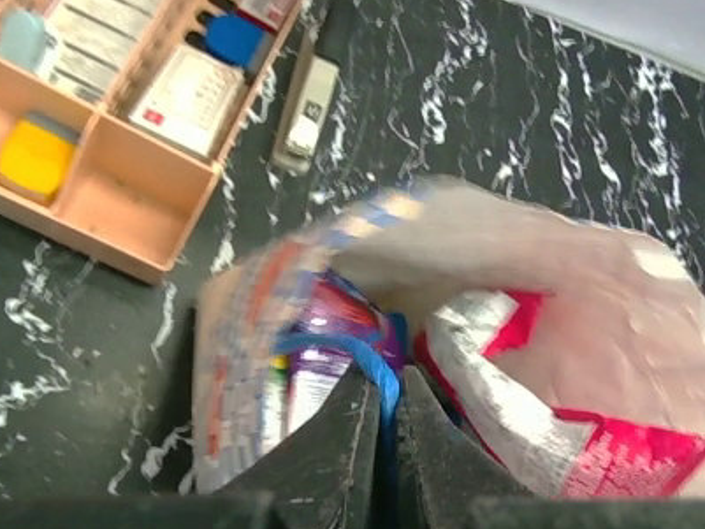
farther item, the spot at pixel (535, 53) vs the yellow box @ (34, 153): The spot at pixel (535, 53).
the spot at pixel (507, 94) depth from viewpoint: 28 inches.
the spot at pixel (385, 62) depth estimate: 26 inches.
